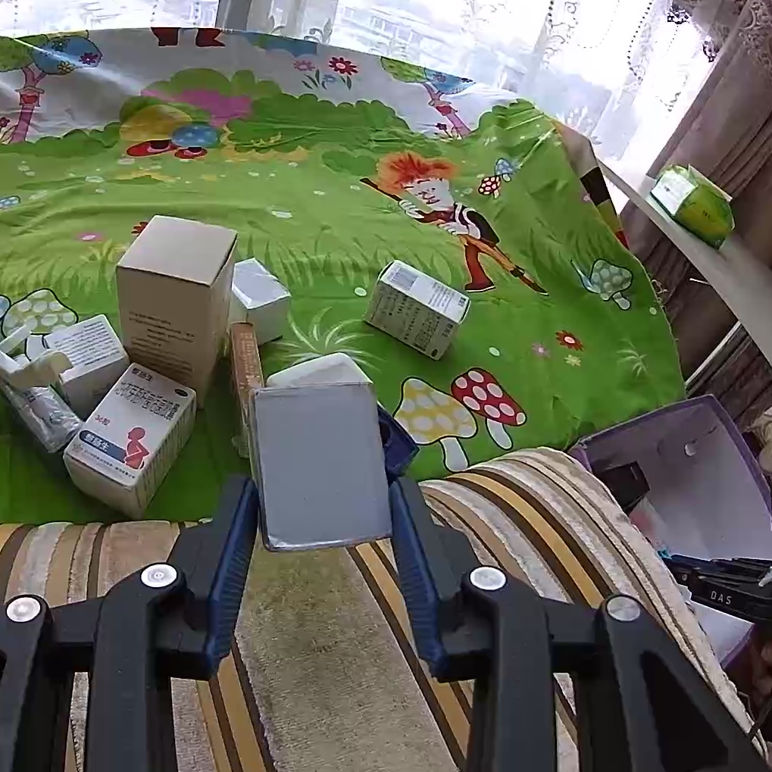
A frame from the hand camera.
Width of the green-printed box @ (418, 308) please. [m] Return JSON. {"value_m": 0.067}
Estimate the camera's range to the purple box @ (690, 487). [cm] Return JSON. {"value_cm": 44.2}
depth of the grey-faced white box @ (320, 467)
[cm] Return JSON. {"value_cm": 11.4}
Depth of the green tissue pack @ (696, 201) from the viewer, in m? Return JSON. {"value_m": 0.518}
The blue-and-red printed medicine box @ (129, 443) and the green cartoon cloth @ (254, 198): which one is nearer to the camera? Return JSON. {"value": "blue-and-red printed medicine box"}
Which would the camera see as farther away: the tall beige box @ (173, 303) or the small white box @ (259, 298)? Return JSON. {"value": "small white box"}
